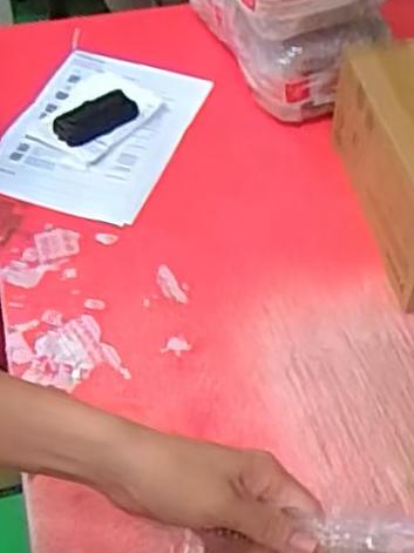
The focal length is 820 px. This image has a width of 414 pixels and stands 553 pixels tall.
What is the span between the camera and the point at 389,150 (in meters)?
0.892

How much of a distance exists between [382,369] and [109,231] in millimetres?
361

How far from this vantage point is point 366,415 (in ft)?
2.714

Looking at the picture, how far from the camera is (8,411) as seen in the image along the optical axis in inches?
19.05

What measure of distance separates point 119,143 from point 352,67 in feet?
1.047

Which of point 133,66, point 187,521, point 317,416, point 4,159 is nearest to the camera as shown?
point 187,521

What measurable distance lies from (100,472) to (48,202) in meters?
0.583

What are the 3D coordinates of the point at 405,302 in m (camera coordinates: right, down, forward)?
(0.220, 0.029, 0.898)

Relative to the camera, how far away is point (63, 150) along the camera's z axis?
3.513ft

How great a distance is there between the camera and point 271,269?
95.5 cm

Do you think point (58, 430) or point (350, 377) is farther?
point (350, 377)

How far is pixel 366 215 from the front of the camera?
94.4cm

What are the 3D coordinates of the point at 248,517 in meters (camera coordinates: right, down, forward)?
(0.024, 0.141, 0.471)

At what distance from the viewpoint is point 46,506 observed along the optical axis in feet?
2.497

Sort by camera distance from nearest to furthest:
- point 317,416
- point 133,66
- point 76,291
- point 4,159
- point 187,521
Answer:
1. point 187,521
2. point 317,416
3. point 76,291
4. point 4,159
5. point 133,66

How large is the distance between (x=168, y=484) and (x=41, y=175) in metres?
0.651

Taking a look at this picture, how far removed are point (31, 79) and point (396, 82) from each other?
62.6 centimetres

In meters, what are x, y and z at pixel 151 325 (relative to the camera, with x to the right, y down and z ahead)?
(-0.059, 0.054, 0.890)

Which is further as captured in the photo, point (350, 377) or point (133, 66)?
point (133, 66)

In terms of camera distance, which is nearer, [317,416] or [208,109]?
[317,416]

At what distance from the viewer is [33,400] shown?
1.599 ft

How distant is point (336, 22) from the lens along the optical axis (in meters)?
1.016

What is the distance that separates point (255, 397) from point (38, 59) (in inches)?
28.24
